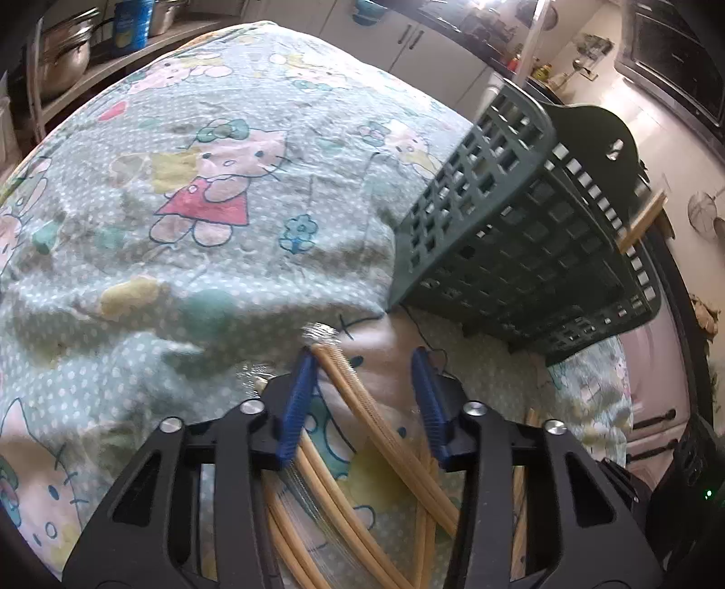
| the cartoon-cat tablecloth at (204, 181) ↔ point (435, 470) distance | 20.2 cm |
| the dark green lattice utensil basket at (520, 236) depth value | 10.1 cm |
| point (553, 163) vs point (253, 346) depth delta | 2.2 cm |
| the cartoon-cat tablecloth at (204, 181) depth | 13.5 cm |
